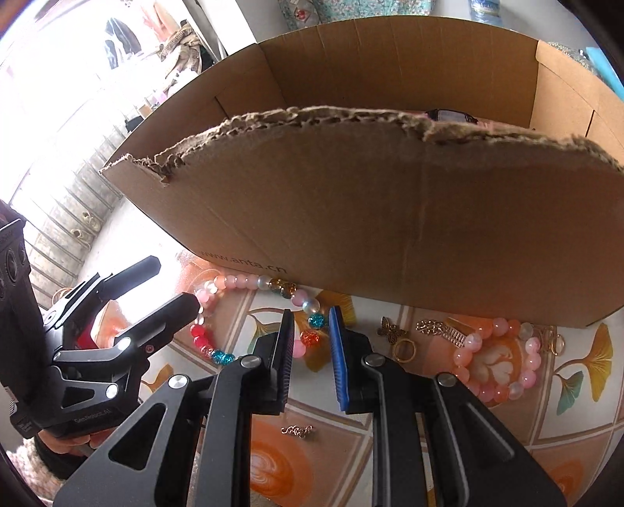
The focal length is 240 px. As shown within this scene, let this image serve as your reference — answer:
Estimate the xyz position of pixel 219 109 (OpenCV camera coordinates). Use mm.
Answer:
(-74, -121, 159)

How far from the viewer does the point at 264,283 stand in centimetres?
16.1

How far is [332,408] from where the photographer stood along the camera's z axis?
110 mm

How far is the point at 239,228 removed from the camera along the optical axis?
0.115 m

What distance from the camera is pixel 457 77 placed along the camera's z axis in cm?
15.1

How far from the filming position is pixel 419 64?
158 millimetres

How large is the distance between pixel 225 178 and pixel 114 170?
3.12 inches

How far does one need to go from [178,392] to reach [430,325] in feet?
0.403

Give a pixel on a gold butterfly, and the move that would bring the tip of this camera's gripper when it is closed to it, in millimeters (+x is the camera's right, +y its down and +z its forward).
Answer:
[392, 330], offset (45, 4, -6)

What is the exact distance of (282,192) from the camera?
8.1 centimetres

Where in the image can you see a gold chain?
(433,328)

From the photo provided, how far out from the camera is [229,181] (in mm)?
83

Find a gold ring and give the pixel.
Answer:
(404,351)

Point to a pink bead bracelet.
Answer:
(503, 367)

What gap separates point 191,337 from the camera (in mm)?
160

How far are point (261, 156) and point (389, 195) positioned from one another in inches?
1.58

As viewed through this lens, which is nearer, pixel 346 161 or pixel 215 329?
pixel 346 161

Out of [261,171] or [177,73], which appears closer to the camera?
[261,171]

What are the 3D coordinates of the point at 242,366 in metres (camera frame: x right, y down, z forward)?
(-0.024, 0.038, 0.076)

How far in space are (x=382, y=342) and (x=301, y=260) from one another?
6.3cm

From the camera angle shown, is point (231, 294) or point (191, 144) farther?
point (231, 294)
